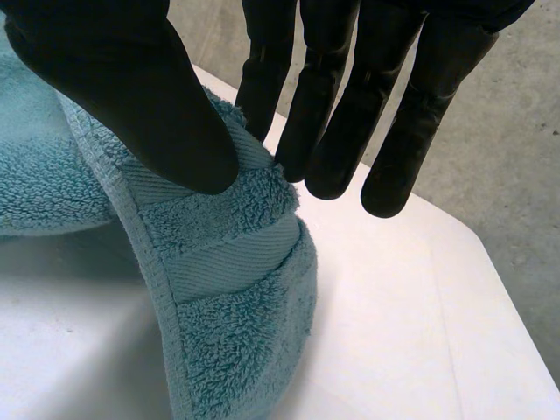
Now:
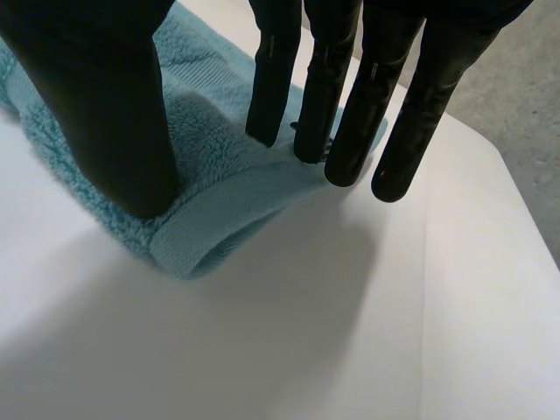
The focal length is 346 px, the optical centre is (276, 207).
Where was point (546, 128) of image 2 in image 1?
[516, 219]
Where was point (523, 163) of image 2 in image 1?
[501, 247]
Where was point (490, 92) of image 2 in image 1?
[469, 189]
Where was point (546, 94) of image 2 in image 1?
[514, 194]
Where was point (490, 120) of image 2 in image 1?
[470, 211]
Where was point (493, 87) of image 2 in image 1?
[471, 186]
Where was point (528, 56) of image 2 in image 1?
[496, 164]
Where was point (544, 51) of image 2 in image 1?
[509, 161]
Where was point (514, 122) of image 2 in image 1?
[490, 214]
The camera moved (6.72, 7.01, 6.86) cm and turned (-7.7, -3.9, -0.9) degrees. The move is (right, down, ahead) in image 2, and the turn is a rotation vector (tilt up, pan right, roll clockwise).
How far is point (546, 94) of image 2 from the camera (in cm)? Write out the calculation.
In image 1: (514, 194)
Lens distortion: small
Corrected for the turn = (514, 194) rotated by (7.7, 3.9, 0.9) degrees = (555, 149)
Parallax in y = 149 - 94 = 55 px
Pixels from centre = 149 - 207 = -58 px
Depth = (focal length * move down - pixels from centre * move ahead) / parallax = (346 * 7.01 - (-58) * 6.86) / 55 = (2425.46 - (-397.88)) / 55 = 2823.34 / 55 = 51.3 cm
